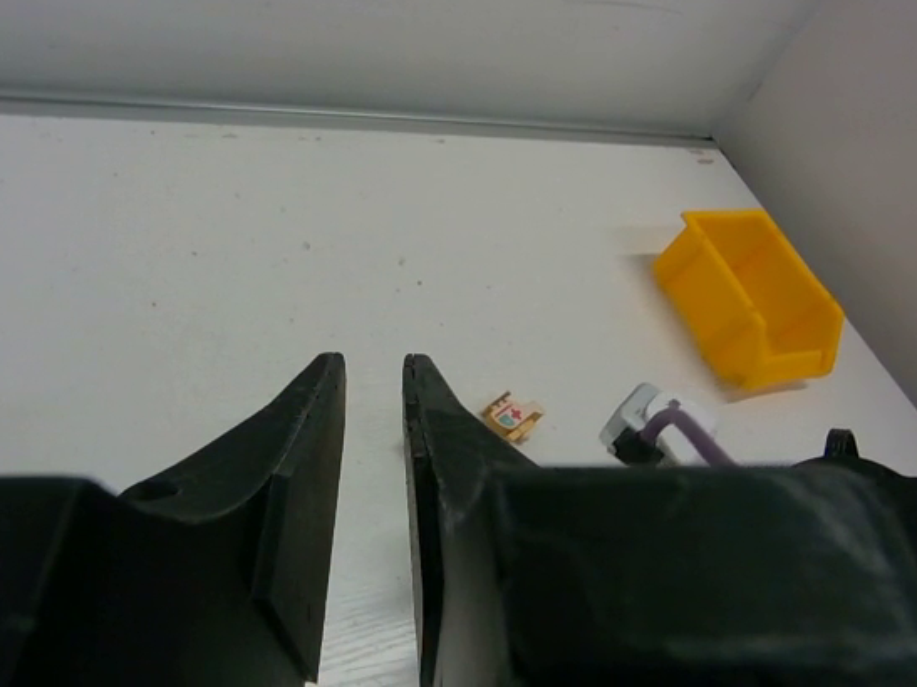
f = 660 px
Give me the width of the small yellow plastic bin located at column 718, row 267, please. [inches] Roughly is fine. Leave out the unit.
7
